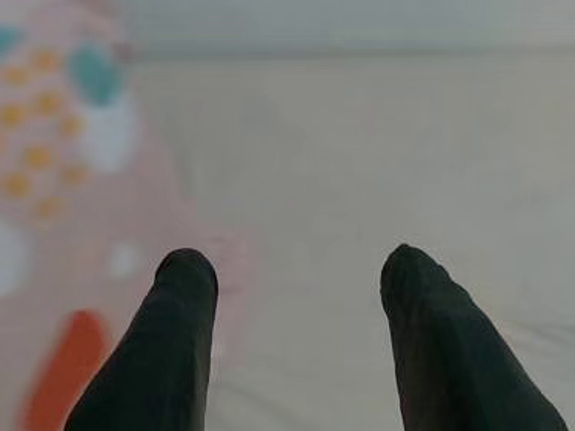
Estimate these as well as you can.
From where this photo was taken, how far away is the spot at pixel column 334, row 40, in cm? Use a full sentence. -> The distance between the lens and the spot at pixel column 334, row 40 is 91.3 centimetres.
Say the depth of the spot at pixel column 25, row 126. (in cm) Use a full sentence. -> The camera sees the spot at pixel column 25, row 126 at a depth of 34.4 centimetres.
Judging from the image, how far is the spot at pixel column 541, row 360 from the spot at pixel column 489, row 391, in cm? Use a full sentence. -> The vector from the spot at pixel column 541, row 360 to the spot at pixel column 489, row 391 has a length of 57.4 centimetres.
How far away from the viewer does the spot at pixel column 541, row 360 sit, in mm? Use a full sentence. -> The spot at pixel column 541, row 360 appears at a camera distance of 596 millimetres.
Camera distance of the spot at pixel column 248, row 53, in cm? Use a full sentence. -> The z-distance from the camera to the spot at pixel column 248, row 53 is 90.1 centimetres.
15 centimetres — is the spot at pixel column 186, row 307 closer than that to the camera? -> yep
